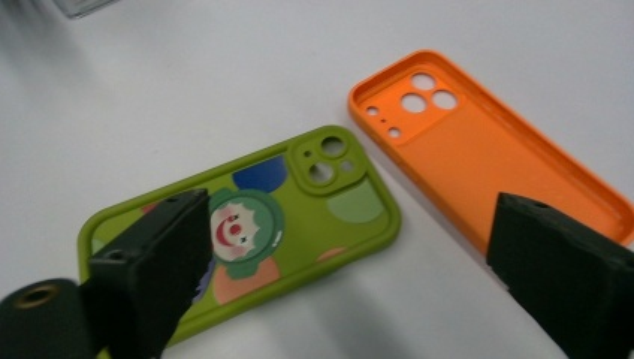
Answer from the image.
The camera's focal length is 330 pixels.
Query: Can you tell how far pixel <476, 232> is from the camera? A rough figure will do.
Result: approx. 162 millimetres
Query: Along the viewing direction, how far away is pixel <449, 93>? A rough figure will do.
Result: approx. 209 millimetres
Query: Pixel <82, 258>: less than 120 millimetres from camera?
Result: no
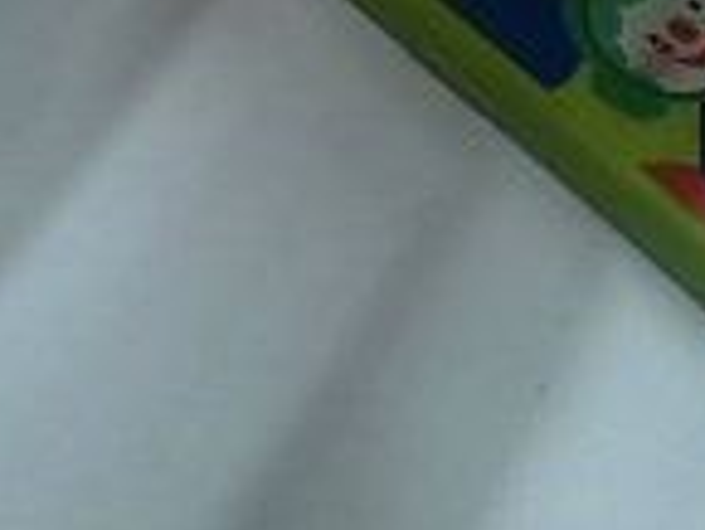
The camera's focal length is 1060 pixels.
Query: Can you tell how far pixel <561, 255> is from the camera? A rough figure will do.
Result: approx. 208 millimetres
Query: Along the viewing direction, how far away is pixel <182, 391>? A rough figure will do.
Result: approx. 184 millimetres
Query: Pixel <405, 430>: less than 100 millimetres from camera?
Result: no
